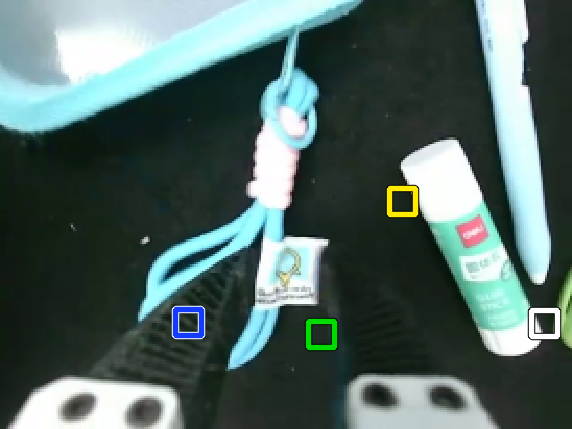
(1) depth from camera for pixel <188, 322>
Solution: 10.0cm
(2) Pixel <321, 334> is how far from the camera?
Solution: 16.9cm
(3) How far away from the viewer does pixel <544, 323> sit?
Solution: 16.6cm
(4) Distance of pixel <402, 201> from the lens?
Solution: 15.3cm
